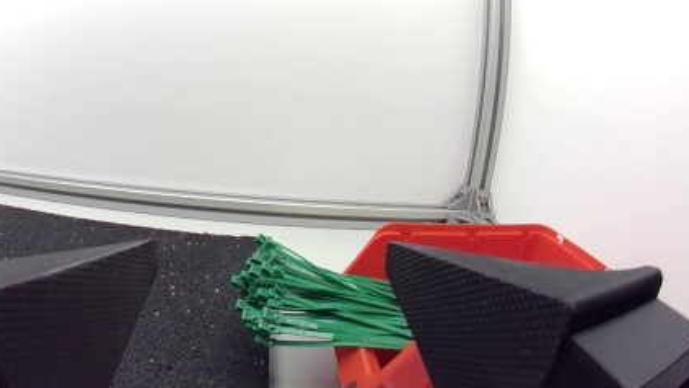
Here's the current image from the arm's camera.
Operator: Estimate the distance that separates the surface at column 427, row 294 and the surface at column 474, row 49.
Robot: 0.640m
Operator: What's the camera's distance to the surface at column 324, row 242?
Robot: 0.574m
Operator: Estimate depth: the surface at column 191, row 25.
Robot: 0.524m
